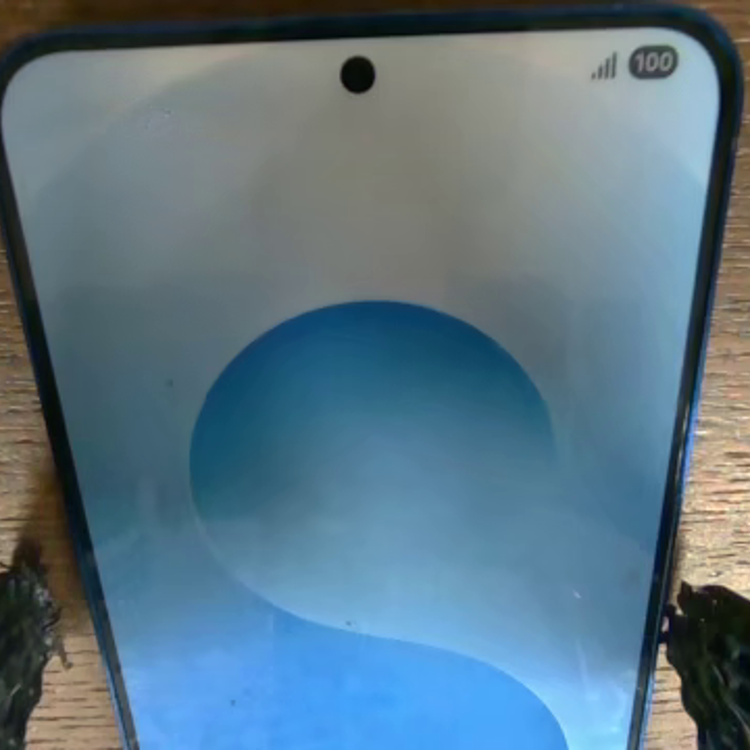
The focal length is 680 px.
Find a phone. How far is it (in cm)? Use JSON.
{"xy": [365, 219], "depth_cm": 7.3}
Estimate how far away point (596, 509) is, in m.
0.087
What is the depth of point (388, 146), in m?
0.070
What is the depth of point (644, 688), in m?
0.100
